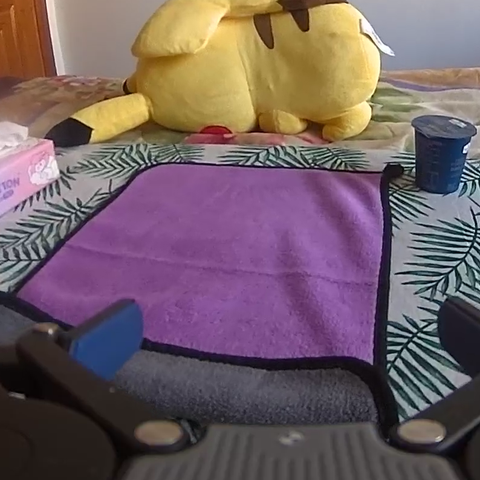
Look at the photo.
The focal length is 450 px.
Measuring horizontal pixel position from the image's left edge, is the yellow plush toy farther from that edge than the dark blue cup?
no
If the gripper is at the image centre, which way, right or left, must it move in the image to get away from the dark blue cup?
left
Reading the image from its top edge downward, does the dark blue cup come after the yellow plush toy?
yes
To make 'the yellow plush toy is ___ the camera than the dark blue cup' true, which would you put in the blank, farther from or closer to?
farther from
